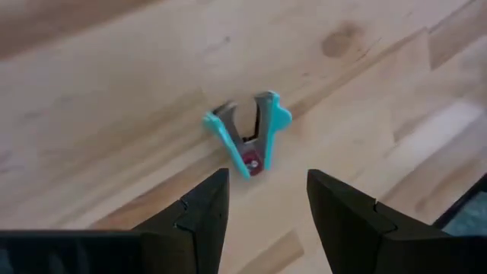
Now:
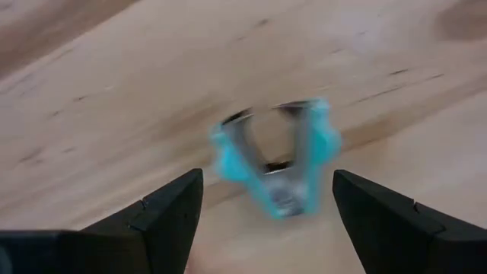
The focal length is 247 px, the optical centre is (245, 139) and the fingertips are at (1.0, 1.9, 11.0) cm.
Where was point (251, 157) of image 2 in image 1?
[233, 133]
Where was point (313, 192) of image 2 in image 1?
[271, 155]
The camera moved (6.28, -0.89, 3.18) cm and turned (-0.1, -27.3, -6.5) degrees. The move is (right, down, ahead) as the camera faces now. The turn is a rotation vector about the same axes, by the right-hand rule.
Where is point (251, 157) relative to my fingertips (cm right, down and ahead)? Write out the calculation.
Same point in image 1: (233, 133)
Lens distortion: small
With the camera's turn undone = (233, 133) rotated by (0.1, 27.3, 6.5) degrees = (358, 138)
Shift in x = 358 − 251 = 107 px
Pixels from centre = 358 − 245 = 113 px
Depth = (focal length × move right − pixels from centre × move ahead) ÷ shift = (247 × 6.28 − 113 × 3.18) ÷ 107 = (1551.16 − 359.34) ÷ 107 = 1191.82 ÷ 107 = 11.1 cm
Right of the camera = (x − centre x) × depth ÷ focal length = (251 − 245) × 11.1 ÷ 247 = 0.3 cm
Down from the camera = (y − centre y) × depth ÷ focal length = (157 − 139) × 11.1 ÷ 247 = 0.8 cm
From the fingertips = (right, down, depth) − fingertips = (0.3, 0.8, 11.1) − (1.0, 1.9, 11.0) = (-0.7, -1.1, 0.1) cm
Between the fingers? maybe
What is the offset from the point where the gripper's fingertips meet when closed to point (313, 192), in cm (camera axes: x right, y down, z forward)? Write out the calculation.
Same point in image 1: (271, 155)
Lens distortion: small
With the camera's turn undone = (271, 155) rotated by (0.1, 27.3, 6.5) degrees = (404, 169)
Shift in x = 404 − 313 = 91 px
Pixels from centre = 404 − 245 = 159 px
Depth = (focal length × move right − pixels from centre × move ahead) ÷ shift = (247 × 6.28 − 159 × 3.18) ÷ 91 = (1551.16 − 505.62) ÷ 91 = 1045.54 ÷ 91 = 11.5 cm
Right of the camera = (x − centre x) × depth ÷ focal length = (313 − 245) × 11.5 ÷ 247 = 3.2 cm
Down from the camera = (y − centre y) × depth ÷ focal length = (192 − 139) × 11.5 ÷ 247 = 2.5 cm
From the fingertips = (right, down, depth) − fingertips = (3.2, 2.5, 11.5) − (1.0, 1.9, 11.0) = (2.2, 0.6, 0.5) cm
Between the fingers? maybe
